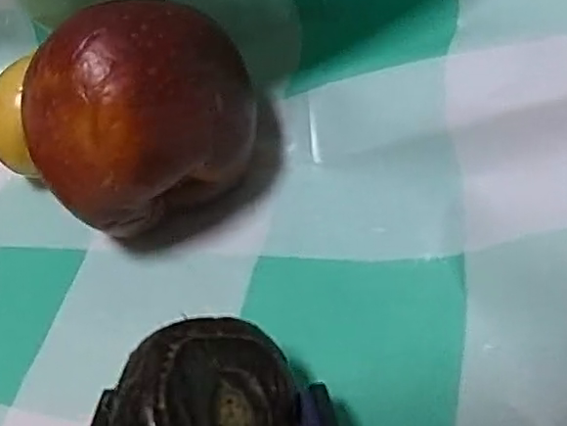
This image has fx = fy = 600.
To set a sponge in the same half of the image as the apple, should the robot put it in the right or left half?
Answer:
left
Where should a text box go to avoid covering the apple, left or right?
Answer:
right
